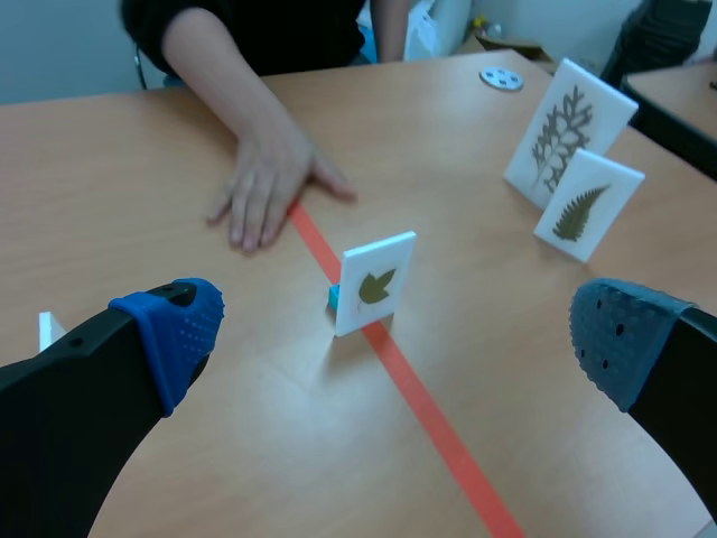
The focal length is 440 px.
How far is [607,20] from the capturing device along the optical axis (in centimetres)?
196.1

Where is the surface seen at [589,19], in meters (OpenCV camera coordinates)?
(1.025, -1.168, 1.965)

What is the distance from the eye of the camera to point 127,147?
1.582ft

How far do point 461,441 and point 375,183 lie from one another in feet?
0.980

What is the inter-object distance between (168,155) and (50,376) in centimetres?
47.5

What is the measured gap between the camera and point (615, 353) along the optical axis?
0.308 ft

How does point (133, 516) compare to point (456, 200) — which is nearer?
point (133, 516)

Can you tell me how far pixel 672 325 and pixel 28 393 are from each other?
4.20 inches

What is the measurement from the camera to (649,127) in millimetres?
773

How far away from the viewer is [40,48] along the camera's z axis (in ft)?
2.699

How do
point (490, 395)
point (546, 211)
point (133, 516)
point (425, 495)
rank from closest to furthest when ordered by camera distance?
point (133, 516)
point (425, 495)
point (490, 395)
point (546, 211)

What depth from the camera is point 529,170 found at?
1.713 feet

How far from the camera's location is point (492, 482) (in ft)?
1.015

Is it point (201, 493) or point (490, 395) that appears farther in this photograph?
point (490, 395)

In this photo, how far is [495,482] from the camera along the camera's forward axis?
1.016 feet

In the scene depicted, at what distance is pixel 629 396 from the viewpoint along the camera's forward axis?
0.301 ft

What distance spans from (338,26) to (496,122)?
1.088 ft

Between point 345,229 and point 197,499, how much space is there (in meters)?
0.273

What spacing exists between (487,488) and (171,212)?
36.8 cm

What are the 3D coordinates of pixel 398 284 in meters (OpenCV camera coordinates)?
(0.030, 0.005, 0.367)

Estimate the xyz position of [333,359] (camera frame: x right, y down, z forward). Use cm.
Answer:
(-2.3, 6.5, 35.4)

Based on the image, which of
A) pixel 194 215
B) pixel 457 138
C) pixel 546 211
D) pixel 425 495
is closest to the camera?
pixel 425 495

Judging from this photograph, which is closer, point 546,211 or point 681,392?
point 681,392
